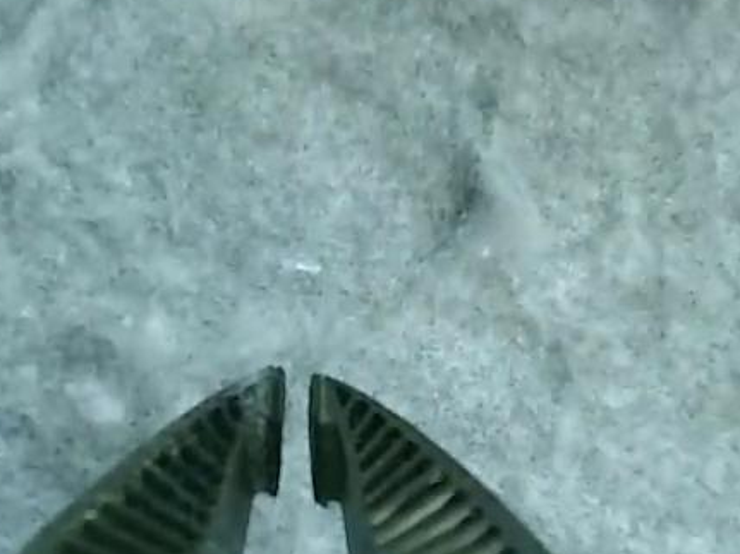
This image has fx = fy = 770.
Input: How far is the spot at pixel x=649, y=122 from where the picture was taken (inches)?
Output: 6.9 in or so.
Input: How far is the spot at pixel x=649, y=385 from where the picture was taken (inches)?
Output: 6.4 in or so.
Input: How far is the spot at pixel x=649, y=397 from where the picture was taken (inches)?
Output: 6.3 in or so.
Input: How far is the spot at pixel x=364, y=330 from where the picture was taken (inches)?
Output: 5.9 in or so.
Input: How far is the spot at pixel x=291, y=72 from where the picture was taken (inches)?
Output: 6.2 in or so.
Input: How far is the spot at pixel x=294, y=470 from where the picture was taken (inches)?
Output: 5.6 in or so.
